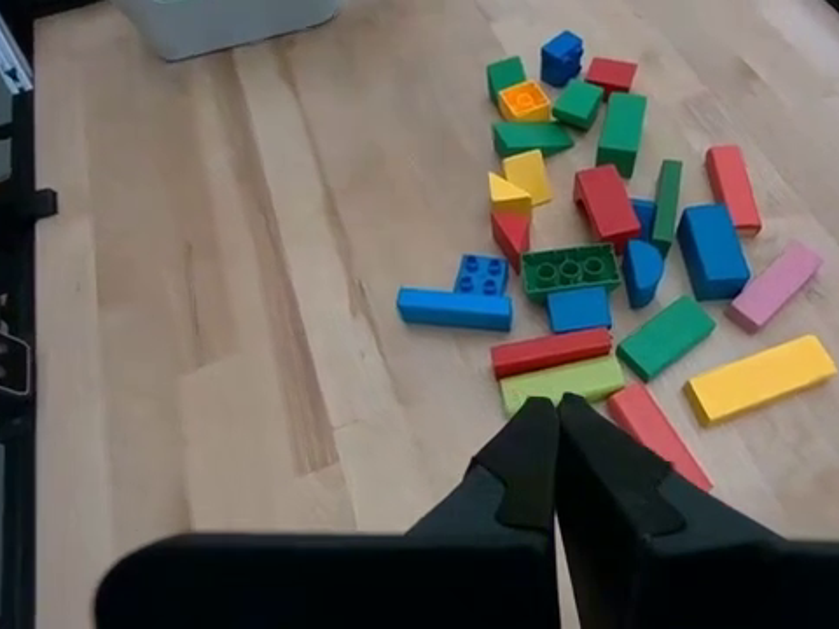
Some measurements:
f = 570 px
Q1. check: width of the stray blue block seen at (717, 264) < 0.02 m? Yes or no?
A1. No.

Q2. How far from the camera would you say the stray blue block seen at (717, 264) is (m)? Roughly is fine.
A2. 0.37 m.

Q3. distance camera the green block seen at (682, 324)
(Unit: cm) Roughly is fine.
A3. 37 cm.

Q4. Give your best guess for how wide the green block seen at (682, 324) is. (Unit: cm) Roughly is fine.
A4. 3 cm.

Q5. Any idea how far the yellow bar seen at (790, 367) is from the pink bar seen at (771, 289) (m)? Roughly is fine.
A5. 0.06 m.

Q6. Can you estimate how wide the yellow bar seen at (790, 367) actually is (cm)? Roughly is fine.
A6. 3 cm.

